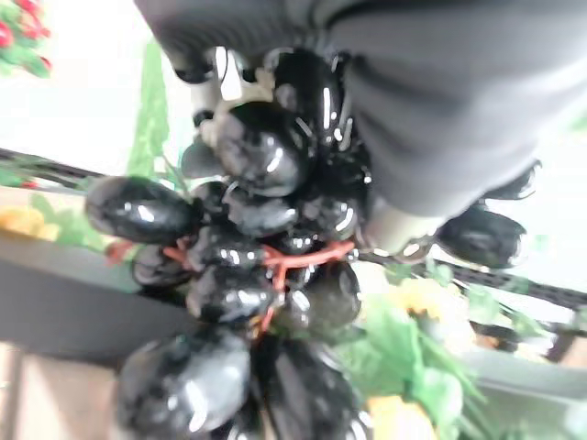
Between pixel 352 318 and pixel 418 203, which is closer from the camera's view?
pixel 418 203

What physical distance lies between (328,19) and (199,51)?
4.2 cm

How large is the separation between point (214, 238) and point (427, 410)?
9.7cm

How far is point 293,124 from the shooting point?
0.069 meters

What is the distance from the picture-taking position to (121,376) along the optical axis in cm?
6.5

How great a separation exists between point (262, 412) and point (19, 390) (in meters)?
0.096

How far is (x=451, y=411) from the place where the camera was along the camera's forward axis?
4.14 inches

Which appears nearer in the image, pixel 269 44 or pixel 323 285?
pixel 269 44

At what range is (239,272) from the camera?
0.248 ft

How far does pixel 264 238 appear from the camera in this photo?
8.3cm

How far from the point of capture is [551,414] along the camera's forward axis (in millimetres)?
118

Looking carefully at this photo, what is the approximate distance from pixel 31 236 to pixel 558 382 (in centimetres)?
25.3

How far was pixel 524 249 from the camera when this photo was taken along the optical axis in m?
0.091

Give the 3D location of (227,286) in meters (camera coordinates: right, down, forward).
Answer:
(-0.018, 0.013, 0.072)

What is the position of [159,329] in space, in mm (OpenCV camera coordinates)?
(-52, 34, 106)

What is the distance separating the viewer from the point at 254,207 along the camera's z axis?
0.244 ft

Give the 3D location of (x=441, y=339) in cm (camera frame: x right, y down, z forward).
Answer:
(5.9, 4.3, 12.0)

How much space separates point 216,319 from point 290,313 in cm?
2.8

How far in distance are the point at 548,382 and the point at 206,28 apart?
0.589ft

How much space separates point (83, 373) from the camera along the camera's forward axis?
0.345 feet
